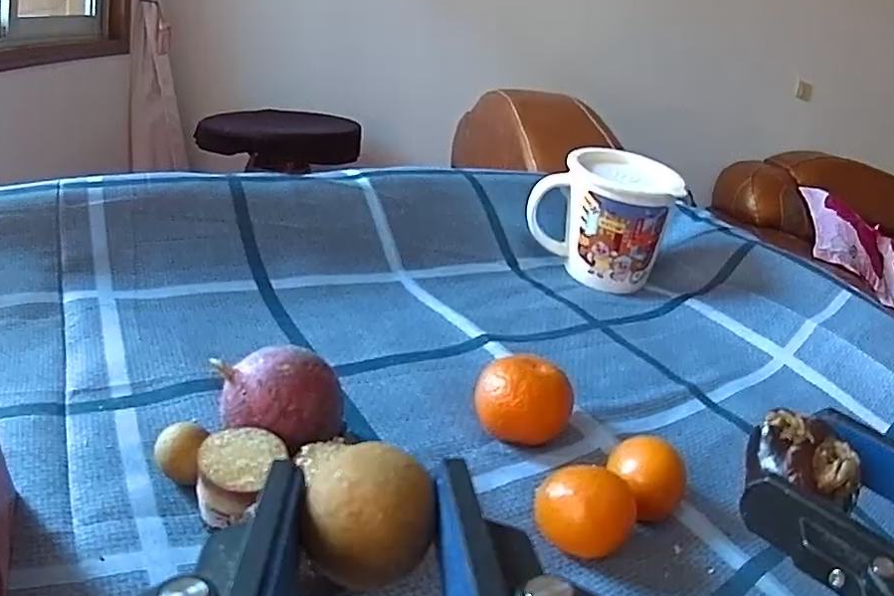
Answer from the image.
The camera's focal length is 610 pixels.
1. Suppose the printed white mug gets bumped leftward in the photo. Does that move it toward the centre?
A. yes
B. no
A
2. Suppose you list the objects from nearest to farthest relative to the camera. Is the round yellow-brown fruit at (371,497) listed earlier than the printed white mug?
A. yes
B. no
A
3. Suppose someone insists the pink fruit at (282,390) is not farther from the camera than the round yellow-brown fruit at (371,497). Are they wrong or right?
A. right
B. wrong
B
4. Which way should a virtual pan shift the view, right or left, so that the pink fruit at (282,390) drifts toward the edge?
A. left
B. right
B
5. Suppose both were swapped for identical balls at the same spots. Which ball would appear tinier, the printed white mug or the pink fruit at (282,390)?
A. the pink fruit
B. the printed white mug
B
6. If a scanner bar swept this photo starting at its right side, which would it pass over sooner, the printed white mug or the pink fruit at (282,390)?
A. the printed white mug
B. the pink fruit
A
